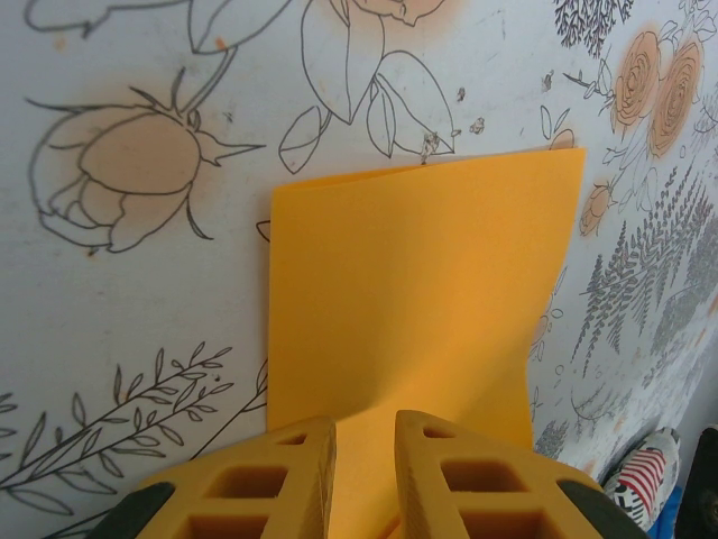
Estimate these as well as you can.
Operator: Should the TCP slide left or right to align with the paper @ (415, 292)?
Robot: right
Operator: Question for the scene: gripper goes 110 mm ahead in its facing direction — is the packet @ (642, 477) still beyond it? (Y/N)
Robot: Y
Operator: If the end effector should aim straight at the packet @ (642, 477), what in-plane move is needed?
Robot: right by 211 mm, down by 208 mm
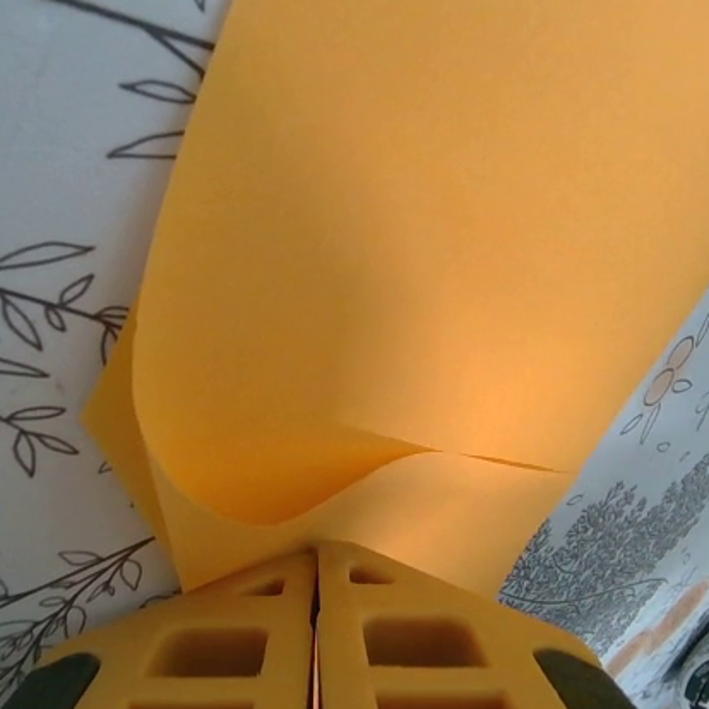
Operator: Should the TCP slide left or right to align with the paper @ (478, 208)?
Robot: right
